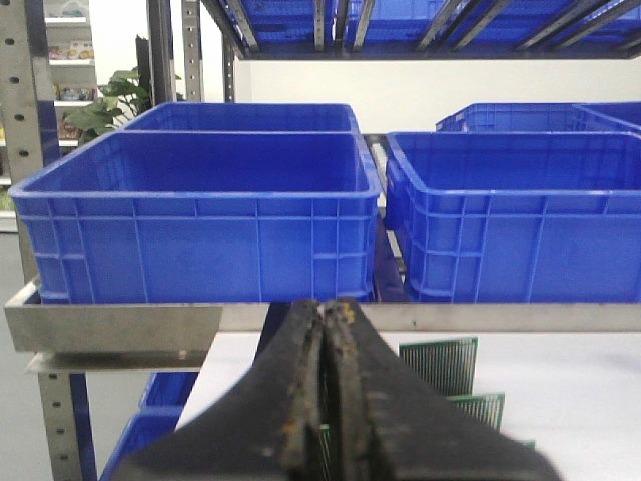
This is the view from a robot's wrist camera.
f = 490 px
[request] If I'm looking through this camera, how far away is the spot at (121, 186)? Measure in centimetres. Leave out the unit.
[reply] 84.2
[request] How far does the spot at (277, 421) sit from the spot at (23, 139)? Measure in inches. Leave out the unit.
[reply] 29.7
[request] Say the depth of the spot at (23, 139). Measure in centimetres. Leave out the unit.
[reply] 68.8
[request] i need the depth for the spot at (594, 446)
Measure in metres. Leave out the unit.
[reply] 0.412
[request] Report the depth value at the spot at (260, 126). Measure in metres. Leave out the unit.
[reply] 1.132
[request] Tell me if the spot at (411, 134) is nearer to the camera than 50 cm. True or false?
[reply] false
